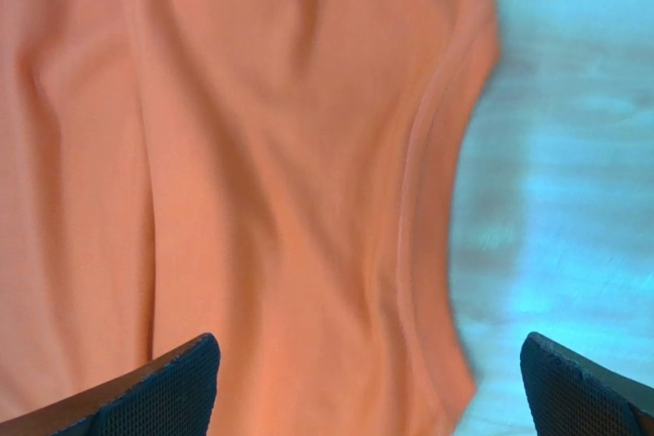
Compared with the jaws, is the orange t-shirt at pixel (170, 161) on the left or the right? left
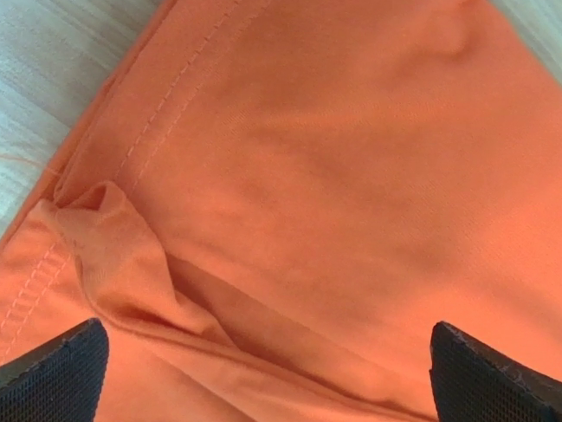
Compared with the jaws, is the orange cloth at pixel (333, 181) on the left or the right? right
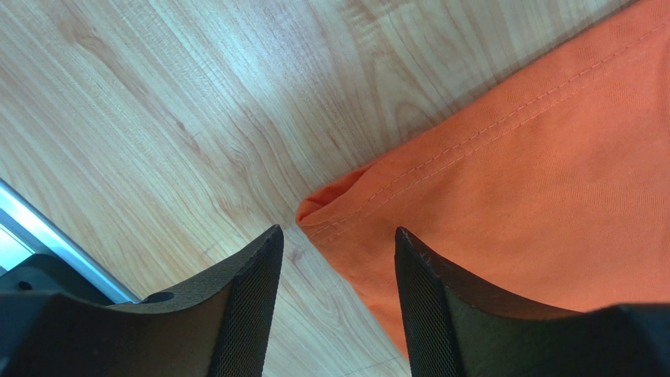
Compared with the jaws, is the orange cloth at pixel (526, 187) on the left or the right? right
